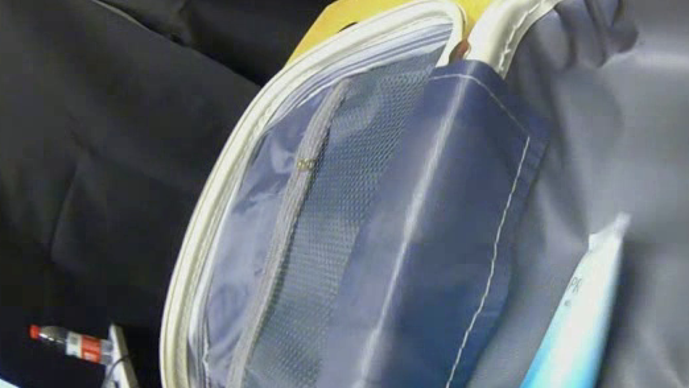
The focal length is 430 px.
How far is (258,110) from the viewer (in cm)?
28.5

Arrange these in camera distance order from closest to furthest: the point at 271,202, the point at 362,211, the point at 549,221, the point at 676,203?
the point at 676,203, the point at 549,221, the point at 362,211, the point at 271,202

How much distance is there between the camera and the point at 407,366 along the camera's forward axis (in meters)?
0.108

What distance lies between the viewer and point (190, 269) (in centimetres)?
27.0

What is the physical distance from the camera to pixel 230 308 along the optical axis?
239 millimetres

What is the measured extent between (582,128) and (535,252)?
58 millimetres

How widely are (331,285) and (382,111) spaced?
9.3cm

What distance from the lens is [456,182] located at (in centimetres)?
11.6

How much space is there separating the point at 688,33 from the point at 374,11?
356 millimetres

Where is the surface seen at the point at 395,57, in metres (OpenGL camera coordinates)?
(0.020, 0.080, -0.210)

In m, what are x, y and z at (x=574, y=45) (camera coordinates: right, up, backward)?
(0.081, 0.070, -0.137)

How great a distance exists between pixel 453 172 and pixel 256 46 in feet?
2.202

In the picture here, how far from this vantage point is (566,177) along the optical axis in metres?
0.135

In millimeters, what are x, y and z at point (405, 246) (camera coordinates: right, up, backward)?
(16, -16, -111)

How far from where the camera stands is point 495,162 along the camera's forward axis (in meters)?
0.125

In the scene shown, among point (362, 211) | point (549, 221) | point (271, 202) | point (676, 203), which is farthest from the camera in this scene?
point (271, 202)

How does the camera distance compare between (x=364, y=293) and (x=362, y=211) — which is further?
(x=362, y=211)

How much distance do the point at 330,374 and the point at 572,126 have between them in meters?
0.130

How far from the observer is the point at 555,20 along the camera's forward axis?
131 millimetres

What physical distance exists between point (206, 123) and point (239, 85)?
91mm

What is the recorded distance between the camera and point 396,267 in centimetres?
11.0

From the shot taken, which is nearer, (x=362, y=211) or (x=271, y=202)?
(x=362, y=211)
